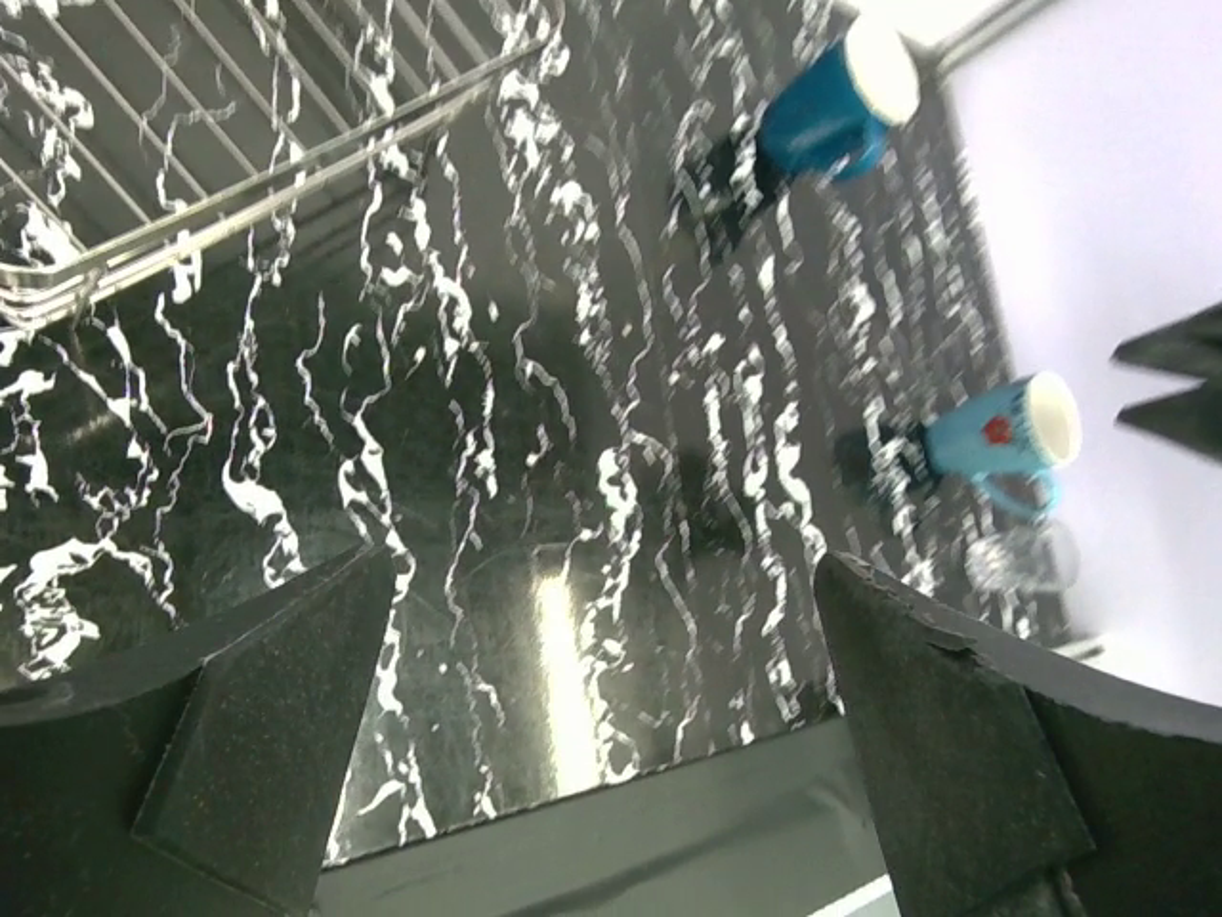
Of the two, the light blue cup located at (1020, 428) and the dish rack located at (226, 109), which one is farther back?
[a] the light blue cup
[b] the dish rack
a
